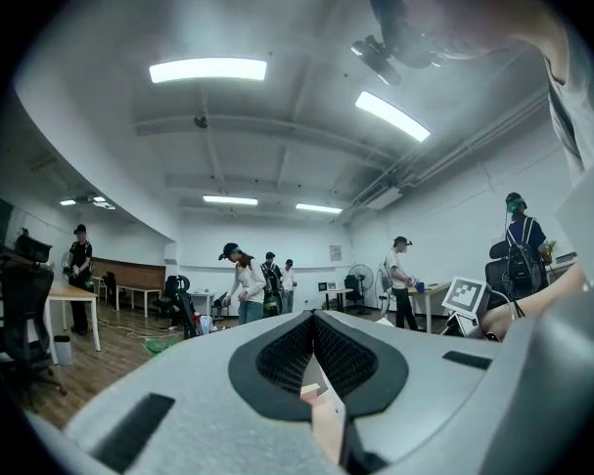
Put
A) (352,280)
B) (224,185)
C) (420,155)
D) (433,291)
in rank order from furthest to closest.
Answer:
(352,280) → (224,185) → (420,155) → (433,291)

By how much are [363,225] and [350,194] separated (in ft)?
4.17

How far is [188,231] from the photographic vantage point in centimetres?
399.0

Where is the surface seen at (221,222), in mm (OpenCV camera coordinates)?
(-2317, -465, 4308)

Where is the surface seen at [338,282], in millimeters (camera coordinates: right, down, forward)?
(1132, 1272, 3900)

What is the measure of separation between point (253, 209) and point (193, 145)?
2343 millimetres

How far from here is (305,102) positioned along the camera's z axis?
1.80 meters

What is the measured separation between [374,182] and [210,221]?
14.954 ft

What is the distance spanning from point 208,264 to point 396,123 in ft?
16.69

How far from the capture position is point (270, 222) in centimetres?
468.6

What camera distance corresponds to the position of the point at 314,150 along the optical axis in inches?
96.37

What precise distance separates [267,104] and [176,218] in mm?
3830

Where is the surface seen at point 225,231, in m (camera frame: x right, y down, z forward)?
(-2.166, -0.193, 4.280)

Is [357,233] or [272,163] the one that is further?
[357,233]

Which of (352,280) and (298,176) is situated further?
(352,280)

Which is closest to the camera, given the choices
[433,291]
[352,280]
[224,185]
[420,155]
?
[433,291]

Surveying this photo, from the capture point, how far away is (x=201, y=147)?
2.37m

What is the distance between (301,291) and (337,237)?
2.27 metres

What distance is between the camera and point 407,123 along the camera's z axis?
4.219ft

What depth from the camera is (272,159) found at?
2889mm

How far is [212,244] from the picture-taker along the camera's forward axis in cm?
409.5

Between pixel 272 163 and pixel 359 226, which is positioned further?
pixel 359 226

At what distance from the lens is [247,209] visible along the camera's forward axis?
4.27 m
